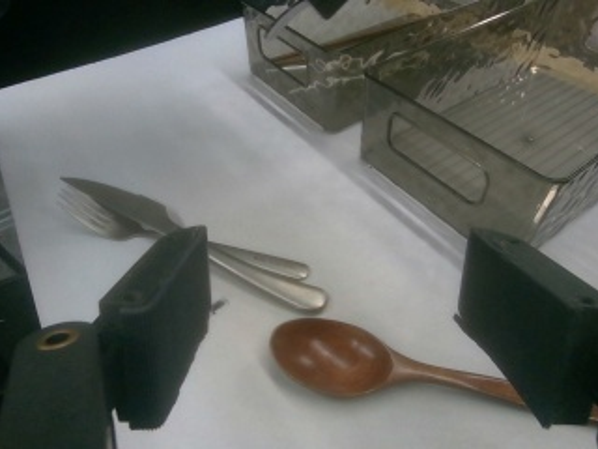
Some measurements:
1. Would you say the brown wooden spoon at x=342, y=358 sits under 110 millimetres away from the camera?
no
2. What distance separates the spot at pixel x=2, y=130 from the camera? No need to be exact.
About 396 millimetres.
3. Out of the spot at pixel x=518, y=23 and the spot at pixel x=66, y=313, which is closer in?
The spot at pixel x=66, y=313, by the look of it.
4. Between the spot at pixel x=66, y=313 and the brown wooden spoon at x=342, y=358, how far is it? No need to be exact.
About 177 millimetres, straight-line.
5. What is the Euclidean distance between the spot at pixel x=2, y=130 and the spot at pixel x=86, y=19? No need to be exact.
I get 784 millimetres.
6. I'd like the distance from the camera to the spot at pixel x=522, y=96. No need to be exact.
The depth is 391 millimetres.
